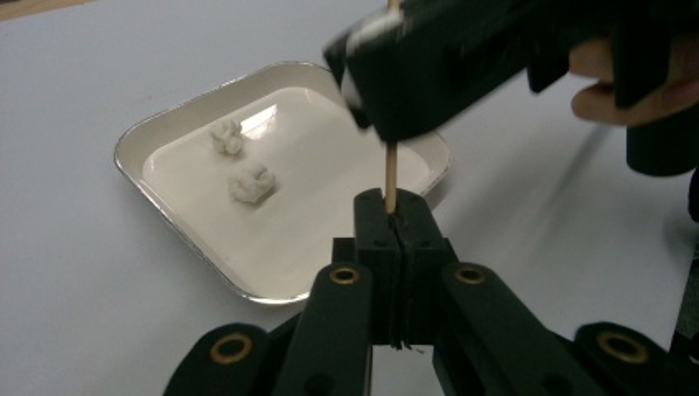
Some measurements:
Between point (440,113) and the tray at (165,116), what's closest to the camera?

point (440,113)

Need depth of point (200,334) from the camera. Give it in centimetres.

about 15.1 cm

how far is point (440,113) from point (498,38) in real life
Give it in centimetres.

about 2.0 cm

Point (688,198) is less than 40 cm from camera, true?

yes

